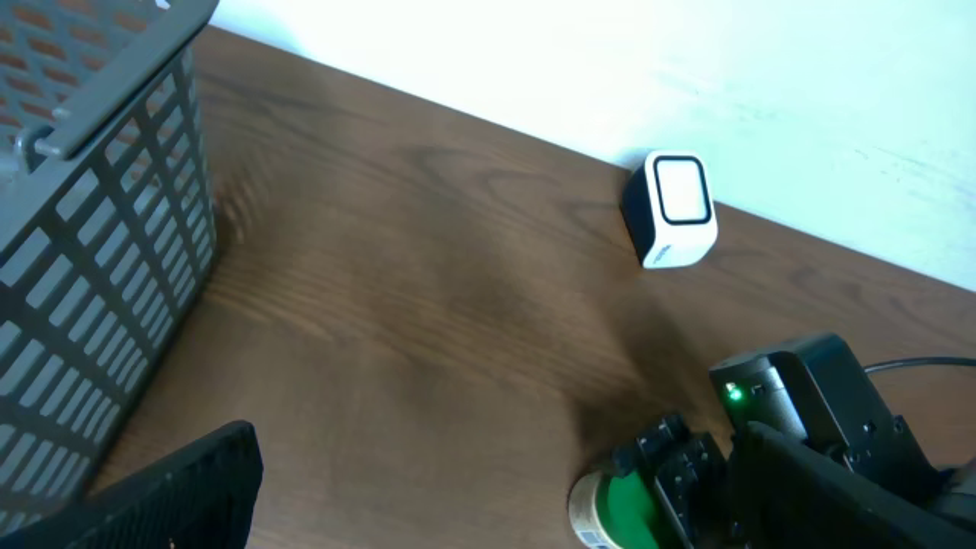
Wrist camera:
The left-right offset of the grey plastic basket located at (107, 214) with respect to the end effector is one hundred ninety-nine millimetres to the left.
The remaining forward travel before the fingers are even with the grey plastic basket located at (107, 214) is one hundred seventy-one millimetres.
